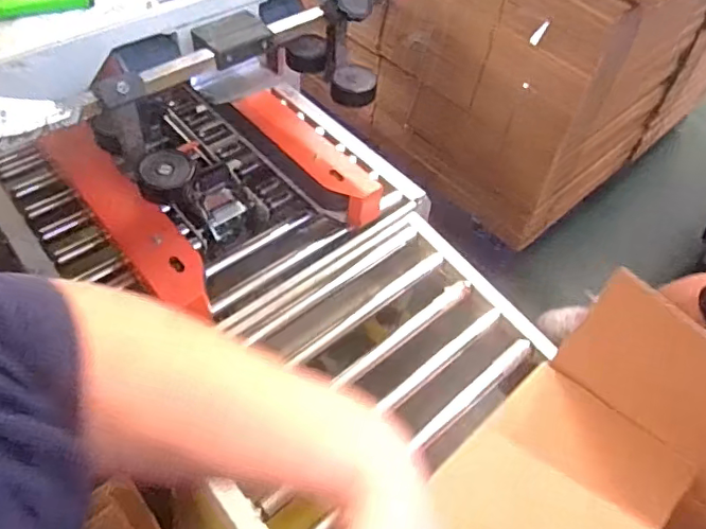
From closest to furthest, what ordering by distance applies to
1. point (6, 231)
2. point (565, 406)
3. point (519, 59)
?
point (565, 406) < point (6, 231) < point (519, 59)

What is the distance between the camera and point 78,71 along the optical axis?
733mm

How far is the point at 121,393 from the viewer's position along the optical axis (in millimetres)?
255

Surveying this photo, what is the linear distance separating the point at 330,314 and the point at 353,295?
0.187 feet

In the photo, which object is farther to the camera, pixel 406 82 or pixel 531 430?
pixel 406 82

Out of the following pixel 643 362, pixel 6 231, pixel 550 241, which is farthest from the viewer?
pixel 550 241

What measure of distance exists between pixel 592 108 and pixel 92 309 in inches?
49.85

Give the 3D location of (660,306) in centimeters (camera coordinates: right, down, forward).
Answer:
(20.5, 2.7, 40.0)

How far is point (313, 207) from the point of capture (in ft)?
3.899

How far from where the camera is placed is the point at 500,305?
3.653 ft

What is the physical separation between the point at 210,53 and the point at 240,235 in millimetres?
441

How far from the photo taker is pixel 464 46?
1385 millimetres

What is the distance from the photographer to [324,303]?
1133mm

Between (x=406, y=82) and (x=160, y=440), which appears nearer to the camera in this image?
(x=160, y=440)

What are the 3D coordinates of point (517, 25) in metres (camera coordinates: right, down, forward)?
(0.358, -0.519, 1.251)

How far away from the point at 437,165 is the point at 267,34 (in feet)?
2.986

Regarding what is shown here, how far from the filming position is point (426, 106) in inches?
61.72

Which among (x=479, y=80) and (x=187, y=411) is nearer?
(x=187, y=411)

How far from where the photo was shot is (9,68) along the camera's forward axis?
67.7 cm

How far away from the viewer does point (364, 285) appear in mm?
1157

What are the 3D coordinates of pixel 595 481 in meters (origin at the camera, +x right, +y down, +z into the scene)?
(0.183, 0.161, 0.465)

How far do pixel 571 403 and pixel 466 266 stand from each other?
0.677m

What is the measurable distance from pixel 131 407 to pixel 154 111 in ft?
3.723
